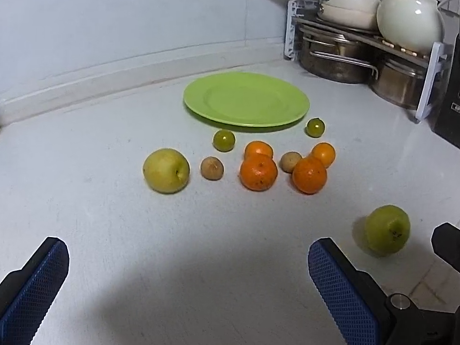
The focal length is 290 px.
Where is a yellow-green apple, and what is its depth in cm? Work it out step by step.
Location: (166, 171)
Endpoints: (142, 171), (190, 171)
Size in pixels = 190 − 142 = 48 px
Actual size ≈ 5.2 cm
Distance = focal length × actual size / size in pixels = 290 × 5.2 / 48 = 31.4 cm
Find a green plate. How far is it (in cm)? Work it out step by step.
Location: (246, 99)
Endpoints: (184, 91), (308, 109)
Size in pixels = √((308 − 184)² + (109 − 91)²) = 125 px
Actual size ≈ 22.1 cm
Distance = focal length × actual size / size in pixels = 290 × 22.1 / 125 = 51.3 cm
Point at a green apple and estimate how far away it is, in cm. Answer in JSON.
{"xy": [387, 230], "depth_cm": 21.7}
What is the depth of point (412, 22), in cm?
38.1
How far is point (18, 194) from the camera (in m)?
0.33
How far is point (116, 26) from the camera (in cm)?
51.9
